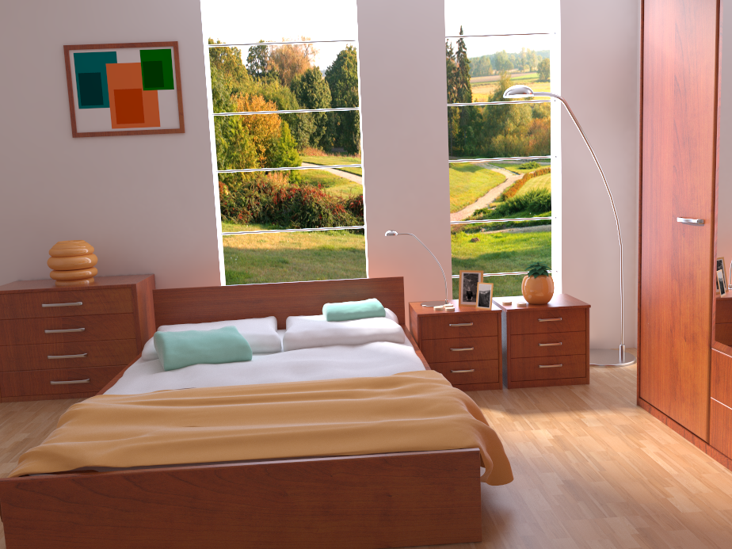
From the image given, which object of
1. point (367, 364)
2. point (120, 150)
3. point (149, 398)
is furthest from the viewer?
point (120, 150)

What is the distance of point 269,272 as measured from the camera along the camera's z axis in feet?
20.7

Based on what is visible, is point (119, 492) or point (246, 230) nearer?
point (119, 492)

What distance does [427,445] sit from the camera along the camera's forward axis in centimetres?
215

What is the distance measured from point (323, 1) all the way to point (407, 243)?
288cm

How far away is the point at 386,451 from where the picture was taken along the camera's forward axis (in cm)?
214

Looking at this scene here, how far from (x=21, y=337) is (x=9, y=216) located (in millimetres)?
779

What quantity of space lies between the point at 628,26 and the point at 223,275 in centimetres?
285

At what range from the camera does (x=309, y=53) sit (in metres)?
6.10

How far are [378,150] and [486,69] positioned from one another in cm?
233

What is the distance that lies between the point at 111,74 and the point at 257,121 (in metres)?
2.17

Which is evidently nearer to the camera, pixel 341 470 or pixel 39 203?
pixel 341 470

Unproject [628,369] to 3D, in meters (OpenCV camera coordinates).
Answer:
(1.47, 0.53, 3.95)

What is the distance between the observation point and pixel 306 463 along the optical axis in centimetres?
209

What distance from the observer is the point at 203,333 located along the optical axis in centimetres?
334

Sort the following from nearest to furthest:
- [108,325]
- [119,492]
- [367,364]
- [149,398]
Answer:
[119,492] < [149,398] < [367,364] < [108,325]

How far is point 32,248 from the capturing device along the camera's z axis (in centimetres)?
414

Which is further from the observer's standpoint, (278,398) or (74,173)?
(74,173)

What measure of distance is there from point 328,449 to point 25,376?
242cm

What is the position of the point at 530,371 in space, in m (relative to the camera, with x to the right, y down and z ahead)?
(0.86, 0.51, 3.69)

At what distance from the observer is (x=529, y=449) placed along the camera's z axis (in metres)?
2.87

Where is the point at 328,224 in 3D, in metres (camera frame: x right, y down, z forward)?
(-0.34, -0.45, 6.31)

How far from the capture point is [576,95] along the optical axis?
4.21 metres
